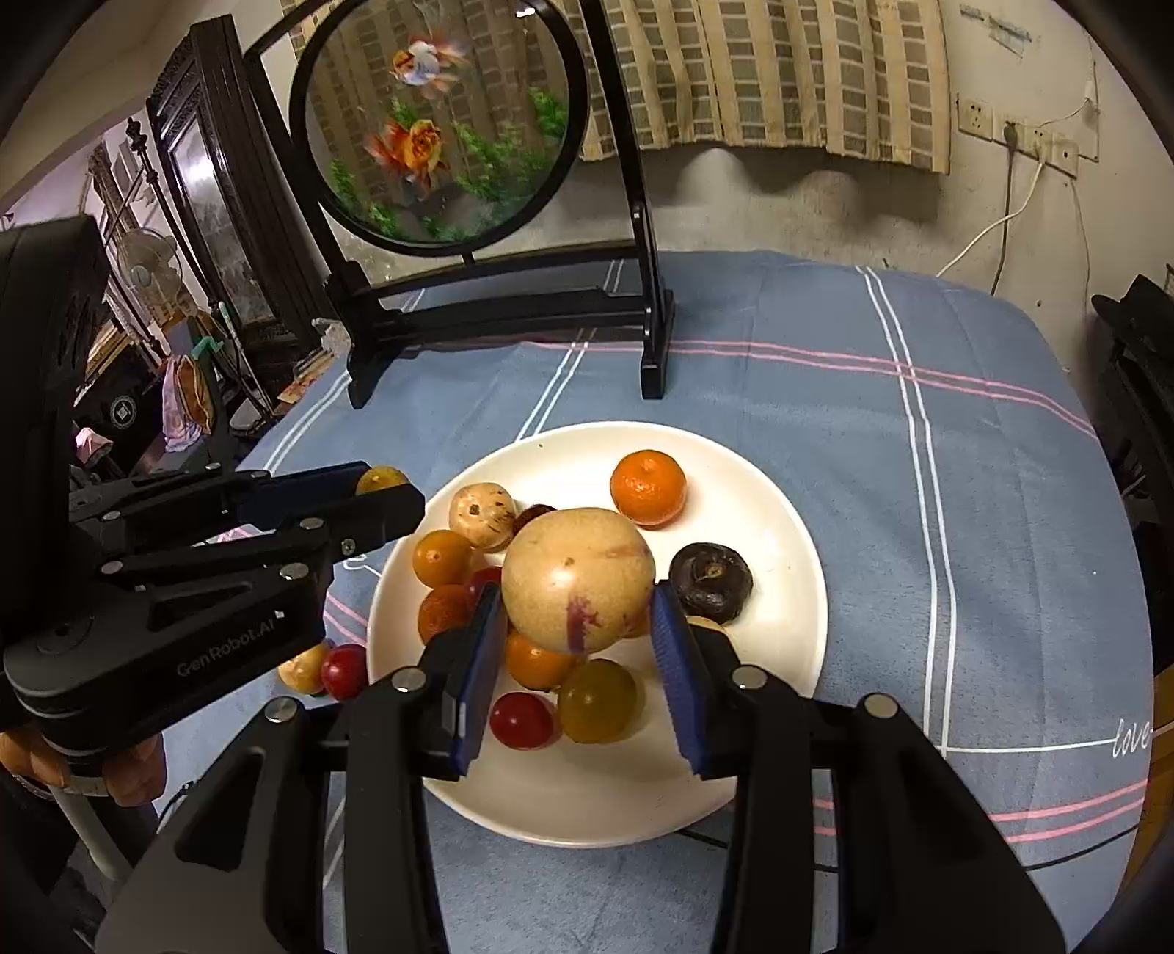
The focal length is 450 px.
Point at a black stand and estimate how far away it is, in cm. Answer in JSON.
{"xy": [381, 332], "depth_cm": 48.3}
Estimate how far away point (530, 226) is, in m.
0.995
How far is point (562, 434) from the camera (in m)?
0.310
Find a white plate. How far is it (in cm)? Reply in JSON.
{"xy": [621, 793], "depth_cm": 17.5}
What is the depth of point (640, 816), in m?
0.157
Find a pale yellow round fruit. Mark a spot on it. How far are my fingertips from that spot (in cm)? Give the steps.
Where the fingertips would meet: at (585, 603), depth ≈ 12.9 cm
Pale yellow round fruit: at (577, 571), depth ≈ 10.2 cm
Ahead = object depth - fingertip depth = 10.2 - 12.9 = -2.7 cm
Right of the fingertips ≈ -0.2 cm
Down from the fingertips ≈ -1.5 cm
Straight-line distance = √(ahead² + right² + down²) = √((-2.7)² + (-0.2)² + (-1.5)²) = 3.1 cm
